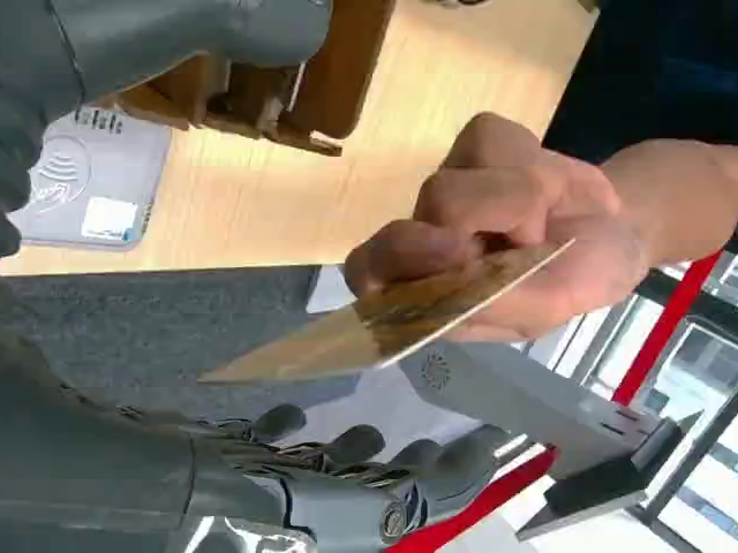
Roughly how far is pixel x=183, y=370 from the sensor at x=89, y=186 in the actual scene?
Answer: Best guess: 1276 millimetres.
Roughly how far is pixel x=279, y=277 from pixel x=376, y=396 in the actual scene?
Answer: Best guess: 1047 millimetres.
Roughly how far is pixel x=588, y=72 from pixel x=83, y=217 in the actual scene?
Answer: Best guess: 577 millimetres.
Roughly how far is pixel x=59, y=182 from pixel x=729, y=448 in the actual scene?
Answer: Best guess: 3527 millimetres.
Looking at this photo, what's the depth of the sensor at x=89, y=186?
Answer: I'd estimate 254 millimetres.
